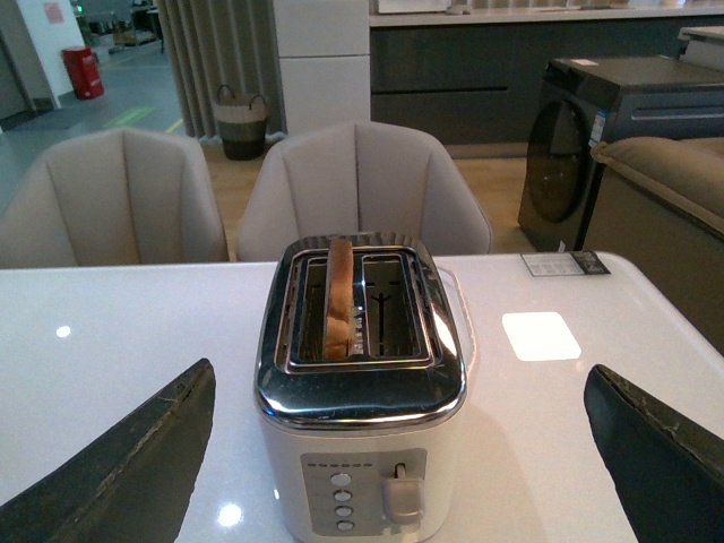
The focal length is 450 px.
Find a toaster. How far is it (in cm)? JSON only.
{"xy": [356, 397], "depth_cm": 29.1}
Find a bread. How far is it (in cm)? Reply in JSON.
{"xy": [338, 298], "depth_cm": 34.2}
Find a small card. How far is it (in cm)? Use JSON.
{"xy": [563, 264], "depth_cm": 77.9}
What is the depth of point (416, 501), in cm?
28.8
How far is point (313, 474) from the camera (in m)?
0.302
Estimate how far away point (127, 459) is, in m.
0.069
